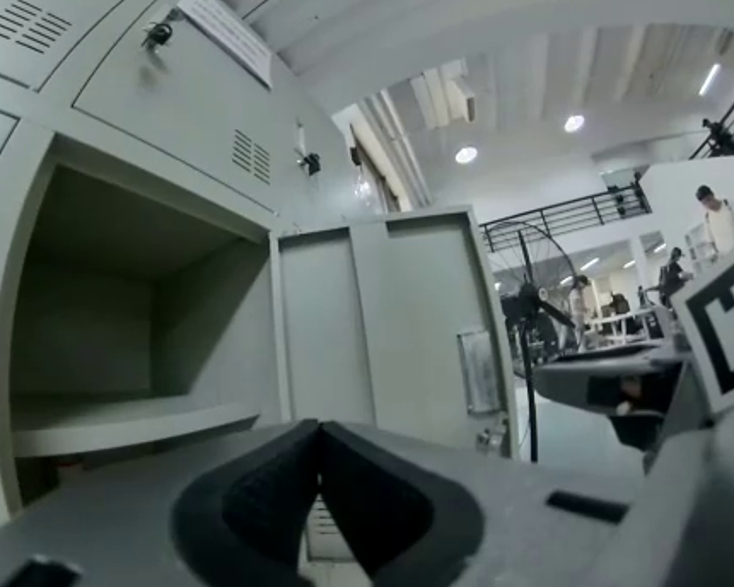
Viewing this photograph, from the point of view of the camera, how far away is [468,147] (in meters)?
5.38

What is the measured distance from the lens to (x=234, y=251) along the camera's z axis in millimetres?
351

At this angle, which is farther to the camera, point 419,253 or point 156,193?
point 419,253

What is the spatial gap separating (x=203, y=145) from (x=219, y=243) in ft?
0.54

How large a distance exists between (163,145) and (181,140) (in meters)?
0.03

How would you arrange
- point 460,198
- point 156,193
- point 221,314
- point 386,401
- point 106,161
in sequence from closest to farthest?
point 106,161, point 156,193, point 386,401, point 221,314, point 460,198

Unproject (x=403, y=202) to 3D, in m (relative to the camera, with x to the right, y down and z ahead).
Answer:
(1.020, -2.438, 6.745)

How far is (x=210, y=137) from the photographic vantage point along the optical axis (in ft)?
0.74

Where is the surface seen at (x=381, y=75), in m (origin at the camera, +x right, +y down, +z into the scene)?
(0.130, -1.250, 1.236)

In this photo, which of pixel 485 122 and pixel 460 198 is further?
pixel 460 198

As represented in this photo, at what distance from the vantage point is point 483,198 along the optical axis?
20.608 feet

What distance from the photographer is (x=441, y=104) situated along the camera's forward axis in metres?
4.35

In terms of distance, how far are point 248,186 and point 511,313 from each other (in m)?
1.27

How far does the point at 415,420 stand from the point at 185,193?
0.33 meters

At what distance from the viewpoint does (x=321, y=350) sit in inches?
11.24

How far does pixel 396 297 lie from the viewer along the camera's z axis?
11.28 inches

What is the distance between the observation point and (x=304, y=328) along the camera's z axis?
0.29 m

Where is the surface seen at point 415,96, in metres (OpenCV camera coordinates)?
(1.012, -3.593, 4.090)

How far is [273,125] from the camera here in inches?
14.09

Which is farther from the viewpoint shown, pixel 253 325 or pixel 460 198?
pixel 460 198

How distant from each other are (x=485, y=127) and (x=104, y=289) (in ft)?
21.43

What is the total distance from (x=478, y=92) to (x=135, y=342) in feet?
19.63

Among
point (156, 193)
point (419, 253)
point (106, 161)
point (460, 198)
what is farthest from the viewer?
point (460, 198)
